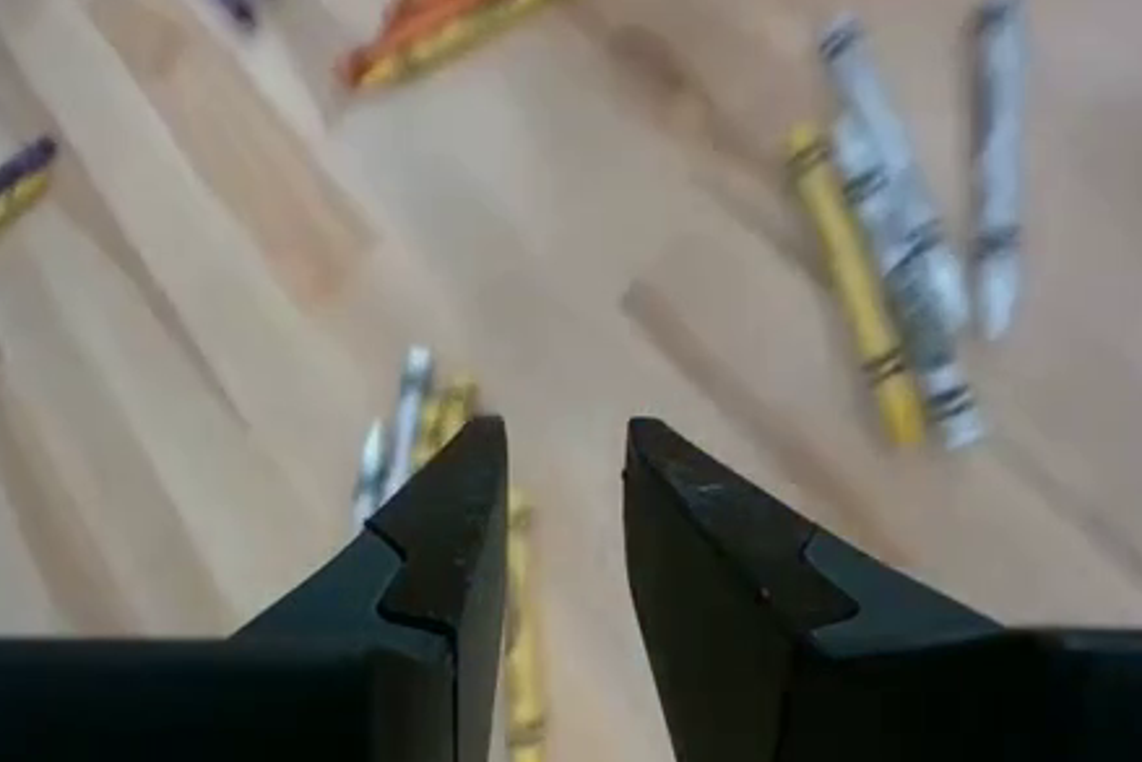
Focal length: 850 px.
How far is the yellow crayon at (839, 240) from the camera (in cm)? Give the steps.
Real size ≈ 9.0 cm
Edge pixels: (798, 128), (913, 443)
Size in pixels = √((913 − 798)² + (443 − 128)²) = 335 px
Depth = focal length × real size / size in pixels = 850 × 9.0 / 335 = 22.8 cm
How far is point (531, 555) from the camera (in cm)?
25.7
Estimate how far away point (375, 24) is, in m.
0.318
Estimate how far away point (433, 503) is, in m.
0.079
